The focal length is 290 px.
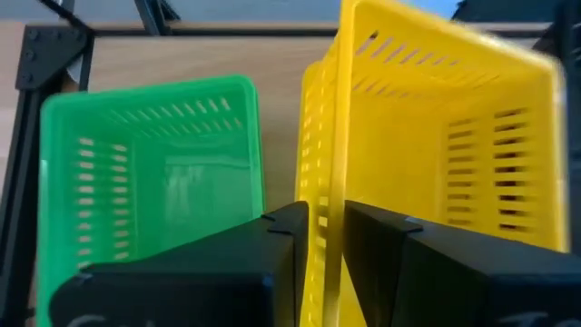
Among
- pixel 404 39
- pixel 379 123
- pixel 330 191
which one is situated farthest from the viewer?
pixel 379 123

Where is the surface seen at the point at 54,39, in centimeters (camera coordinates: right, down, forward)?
(-21.6, -11.4, 26.3)

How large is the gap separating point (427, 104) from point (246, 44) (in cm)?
15.8

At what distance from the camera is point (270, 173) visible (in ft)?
0.797

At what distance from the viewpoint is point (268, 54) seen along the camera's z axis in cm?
25.3

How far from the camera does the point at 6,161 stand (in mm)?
260

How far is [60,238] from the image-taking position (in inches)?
6.25

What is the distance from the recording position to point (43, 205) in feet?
0.504

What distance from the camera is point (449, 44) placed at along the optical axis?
13.5cm

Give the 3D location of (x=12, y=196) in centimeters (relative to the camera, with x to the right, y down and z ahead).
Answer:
(-24.7, 2.7, 25.6)

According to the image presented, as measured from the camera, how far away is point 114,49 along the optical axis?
0.850 feet

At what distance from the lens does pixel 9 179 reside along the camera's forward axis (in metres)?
0.254

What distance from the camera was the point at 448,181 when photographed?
0.190 metres

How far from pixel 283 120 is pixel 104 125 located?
0.129 meters

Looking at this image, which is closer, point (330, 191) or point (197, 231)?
point (330, 191)

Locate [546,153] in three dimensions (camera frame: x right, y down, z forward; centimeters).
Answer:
(12.3, -0.6, 14.0)

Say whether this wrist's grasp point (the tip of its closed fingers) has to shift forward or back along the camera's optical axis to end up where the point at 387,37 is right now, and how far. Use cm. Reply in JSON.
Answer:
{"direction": "forward", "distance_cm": 2.4}

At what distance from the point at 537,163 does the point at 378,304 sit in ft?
0.435

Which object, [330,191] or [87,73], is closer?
[330,191]

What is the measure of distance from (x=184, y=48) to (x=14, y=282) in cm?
24.4

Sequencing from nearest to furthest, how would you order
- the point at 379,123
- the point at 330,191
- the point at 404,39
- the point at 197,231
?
the point at 330,191 → the point at 404,39 → the point at 379,123 → the point at 197,231

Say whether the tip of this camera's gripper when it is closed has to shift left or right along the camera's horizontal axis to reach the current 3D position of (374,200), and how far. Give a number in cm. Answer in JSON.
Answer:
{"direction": "right", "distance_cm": 4.0}

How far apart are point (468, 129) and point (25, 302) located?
0.371 metres

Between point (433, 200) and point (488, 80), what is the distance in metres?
0.078

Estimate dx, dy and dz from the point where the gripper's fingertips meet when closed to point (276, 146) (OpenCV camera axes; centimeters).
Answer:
(-2.4, -3.5, 13.5)

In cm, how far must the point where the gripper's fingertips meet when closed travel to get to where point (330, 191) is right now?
1.8
